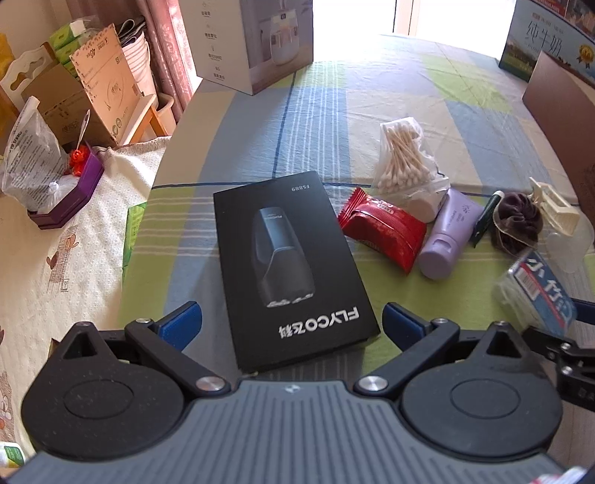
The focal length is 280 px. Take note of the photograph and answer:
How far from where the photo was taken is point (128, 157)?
0.69 m

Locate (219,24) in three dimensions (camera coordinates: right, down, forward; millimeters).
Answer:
(-88, -256, 252)

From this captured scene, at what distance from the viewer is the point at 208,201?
245mm

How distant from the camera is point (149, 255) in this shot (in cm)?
22.0

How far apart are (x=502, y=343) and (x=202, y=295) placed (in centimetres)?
19.3

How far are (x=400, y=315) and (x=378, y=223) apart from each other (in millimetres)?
96

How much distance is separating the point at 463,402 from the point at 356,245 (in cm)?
17.3

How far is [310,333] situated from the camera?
141mm

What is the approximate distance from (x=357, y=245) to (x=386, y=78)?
28.8 cm

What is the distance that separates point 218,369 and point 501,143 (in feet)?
1.33

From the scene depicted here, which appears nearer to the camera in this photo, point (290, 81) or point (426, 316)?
point (426, 316)

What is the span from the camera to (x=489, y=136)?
0.28 m

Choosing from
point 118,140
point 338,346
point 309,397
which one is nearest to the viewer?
point 309,397

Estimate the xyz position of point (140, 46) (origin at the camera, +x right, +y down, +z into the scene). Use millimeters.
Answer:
(-690, -867, 891)

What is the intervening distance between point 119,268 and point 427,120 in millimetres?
631

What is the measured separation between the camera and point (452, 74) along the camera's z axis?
36.4 centimetres

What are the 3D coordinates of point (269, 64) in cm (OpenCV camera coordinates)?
(-3.1, -22.5, 30.9)

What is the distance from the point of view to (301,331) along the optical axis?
0.465ft

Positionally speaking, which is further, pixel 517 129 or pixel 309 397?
pixel 517 129

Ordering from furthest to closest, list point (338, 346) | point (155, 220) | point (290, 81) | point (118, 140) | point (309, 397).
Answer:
point (118, 140), point (290, 81), point (155, 220), point (338, 346), point (309, 397)

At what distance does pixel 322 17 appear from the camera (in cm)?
118.2

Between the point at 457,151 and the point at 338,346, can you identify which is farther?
the point at 457,151

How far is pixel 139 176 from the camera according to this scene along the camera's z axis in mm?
648
